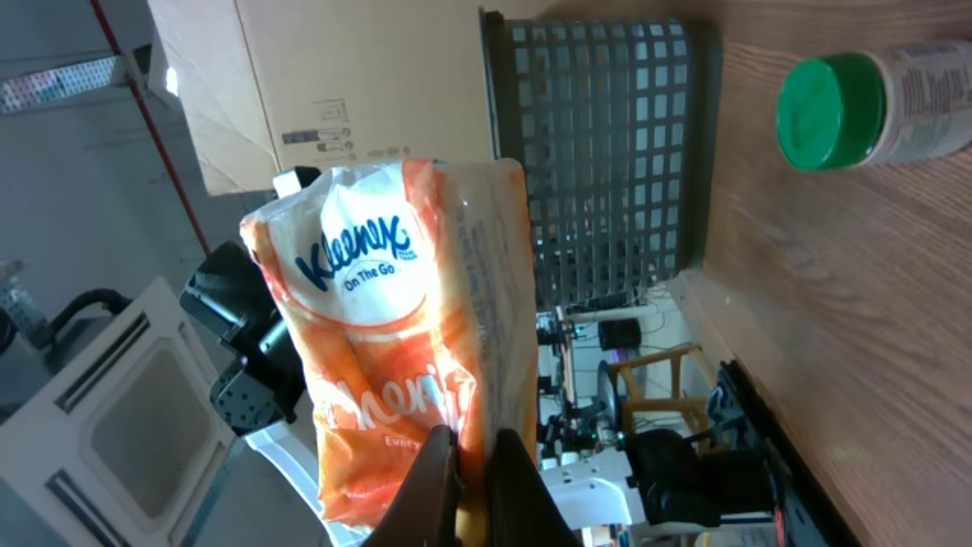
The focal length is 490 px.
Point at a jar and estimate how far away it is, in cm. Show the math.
Location: (872, 107)
Edges: (870, 54), (882, 161)
Apparent size = sqrt((882 - 870)**2 + (161 - 54)**2) = 108 px
True size ~ 5.8 cm
Distance from the camera = focal length * true size / apparent size = 490 * 5.8 / 108 = 26.3 cm
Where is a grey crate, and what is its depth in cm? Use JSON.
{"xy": [588, 78], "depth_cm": 55.9}
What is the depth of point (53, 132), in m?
3.17
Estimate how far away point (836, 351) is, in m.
0.40
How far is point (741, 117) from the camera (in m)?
0.51
